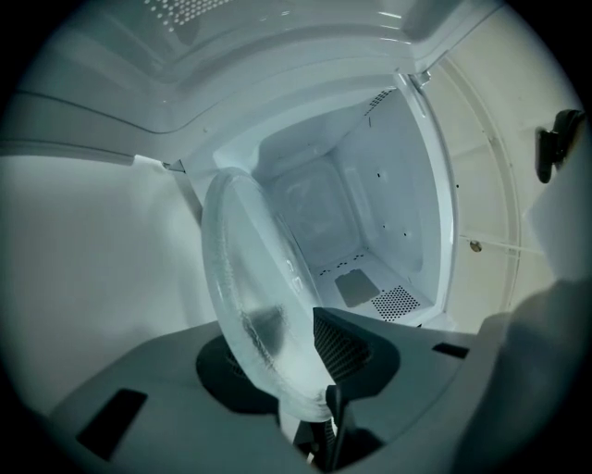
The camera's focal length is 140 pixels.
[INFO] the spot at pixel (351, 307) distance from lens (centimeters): 23.3
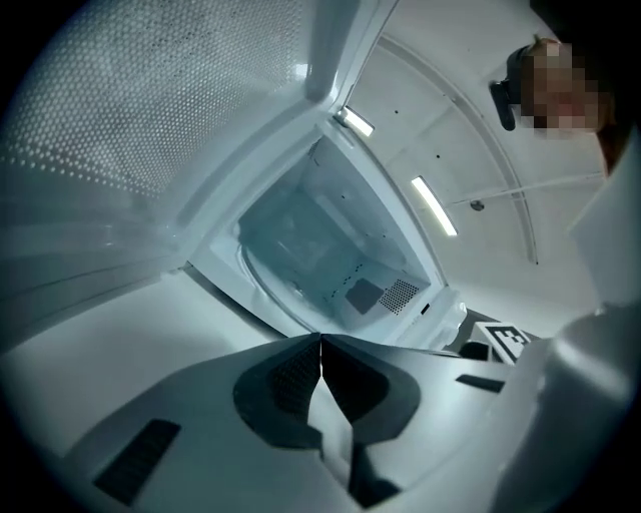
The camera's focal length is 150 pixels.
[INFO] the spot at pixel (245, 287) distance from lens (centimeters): 15.5
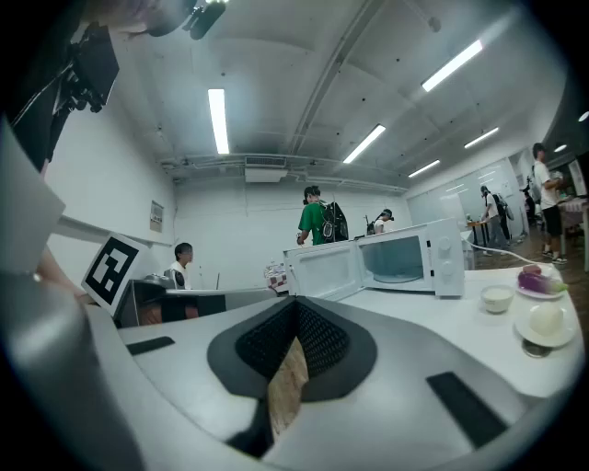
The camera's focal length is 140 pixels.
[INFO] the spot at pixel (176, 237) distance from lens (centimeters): 273.2
